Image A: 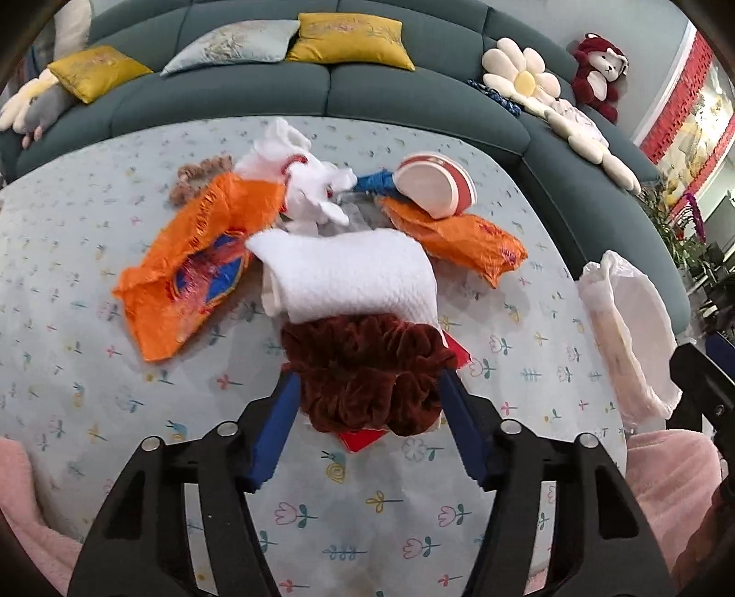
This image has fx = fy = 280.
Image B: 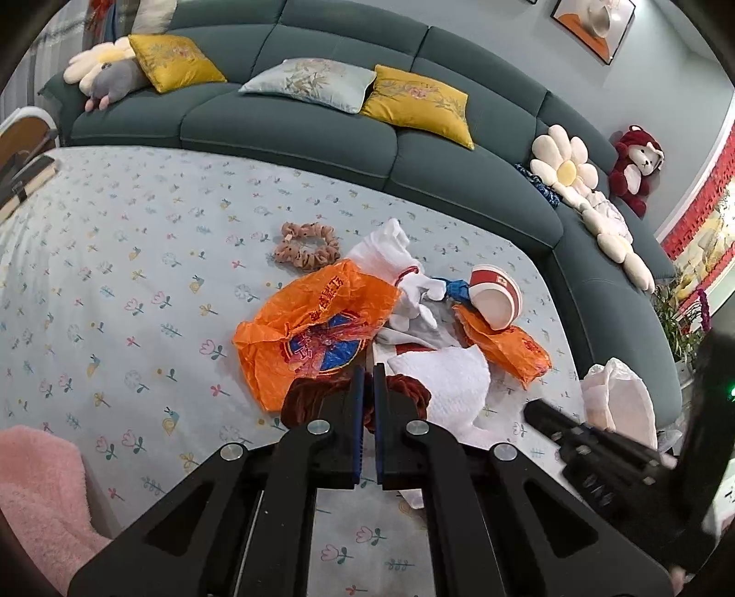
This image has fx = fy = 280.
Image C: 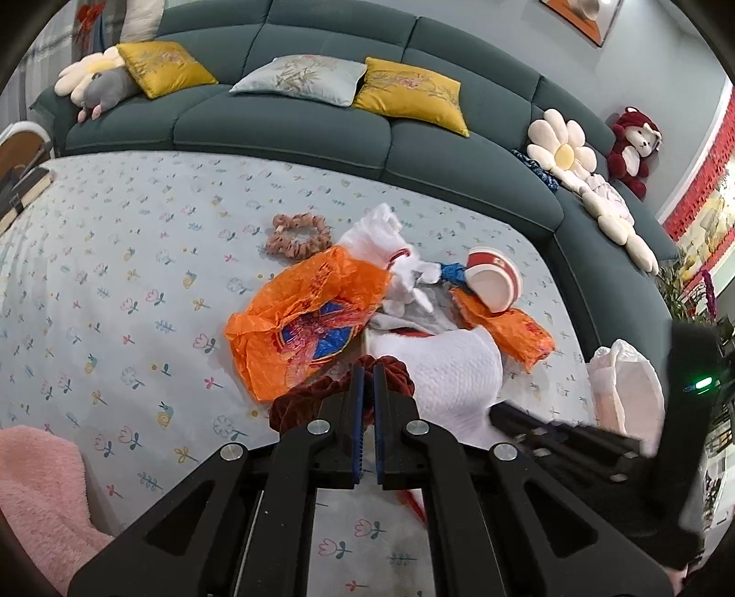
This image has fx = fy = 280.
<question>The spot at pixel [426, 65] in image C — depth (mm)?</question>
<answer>955</answer>
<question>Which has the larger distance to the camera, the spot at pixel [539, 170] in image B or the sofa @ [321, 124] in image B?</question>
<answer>spot at pixel [539, 170] in image B</answer>
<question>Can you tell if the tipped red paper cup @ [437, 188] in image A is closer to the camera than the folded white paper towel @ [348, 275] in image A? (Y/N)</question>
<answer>N.</answer>
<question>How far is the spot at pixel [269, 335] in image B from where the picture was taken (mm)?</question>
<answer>216</answer>
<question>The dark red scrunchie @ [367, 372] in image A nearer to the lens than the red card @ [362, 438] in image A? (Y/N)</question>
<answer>Y.</answer>
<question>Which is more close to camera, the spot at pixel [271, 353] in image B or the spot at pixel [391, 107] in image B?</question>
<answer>spot at pixel [271, 353] in image B</answer>
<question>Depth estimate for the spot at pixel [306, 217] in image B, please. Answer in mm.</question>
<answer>358</answer>
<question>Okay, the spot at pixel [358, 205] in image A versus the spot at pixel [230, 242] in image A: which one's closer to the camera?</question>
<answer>spot at pixel [230, 242] in image A</answer>
